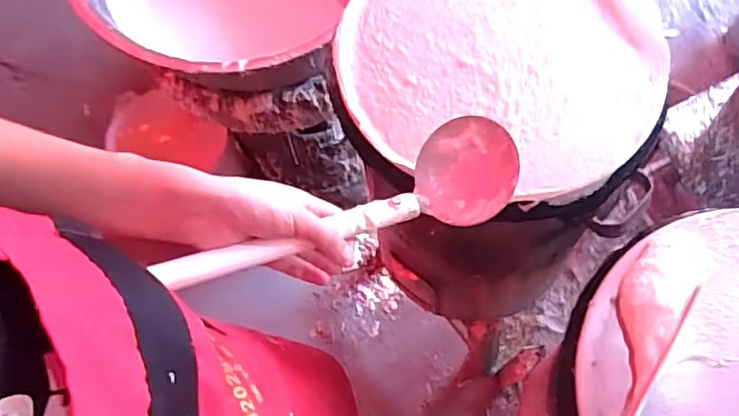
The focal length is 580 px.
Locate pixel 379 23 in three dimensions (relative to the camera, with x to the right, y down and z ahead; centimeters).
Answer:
(1.5, -21.6, 70.9)

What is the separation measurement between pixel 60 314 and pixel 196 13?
102.2cm

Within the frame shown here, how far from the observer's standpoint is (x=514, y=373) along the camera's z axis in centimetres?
106.7

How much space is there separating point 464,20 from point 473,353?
2.832ft

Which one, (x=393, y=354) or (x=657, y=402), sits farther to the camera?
(x=393, y=354)

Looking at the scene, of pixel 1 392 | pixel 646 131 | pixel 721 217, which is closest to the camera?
pixel 1 392

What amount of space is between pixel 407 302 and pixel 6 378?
4.043 feet

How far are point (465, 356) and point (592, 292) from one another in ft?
2.72

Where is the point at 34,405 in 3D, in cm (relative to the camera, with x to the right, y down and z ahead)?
(-13.5, 8.1, 24.9)

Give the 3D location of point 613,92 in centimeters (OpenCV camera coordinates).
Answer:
(27.9, -13.2, 64.3)

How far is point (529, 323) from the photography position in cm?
138.2

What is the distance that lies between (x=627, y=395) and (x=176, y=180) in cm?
41.8

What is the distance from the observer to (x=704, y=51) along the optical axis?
1.74m

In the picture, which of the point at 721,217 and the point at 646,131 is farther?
the point at 646,131

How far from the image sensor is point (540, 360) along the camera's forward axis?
1.00 metres

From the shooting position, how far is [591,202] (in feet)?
2.02

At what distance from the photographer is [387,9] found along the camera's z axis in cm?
71.9

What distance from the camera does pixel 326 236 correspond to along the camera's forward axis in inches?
17.10

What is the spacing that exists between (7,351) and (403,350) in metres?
1.20

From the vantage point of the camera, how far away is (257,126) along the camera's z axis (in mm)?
1035

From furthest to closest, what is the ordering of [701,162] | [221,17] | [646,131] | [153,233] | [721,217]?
1. [221,17]
2. [701,162]
3. [646,131]
4. [721,217]
5. [153,233]

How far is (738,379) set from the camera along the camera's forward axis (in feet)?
1.60
